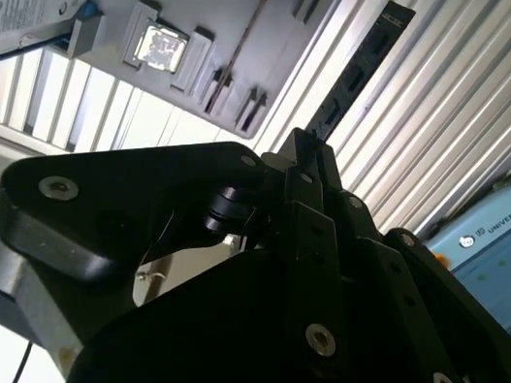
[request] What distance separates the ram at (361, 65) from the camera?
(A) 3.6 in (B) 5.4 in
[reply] (B)
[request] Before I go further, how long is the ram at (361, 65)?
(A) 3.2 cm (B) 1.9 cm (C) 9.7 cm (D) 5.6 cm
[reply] (D)
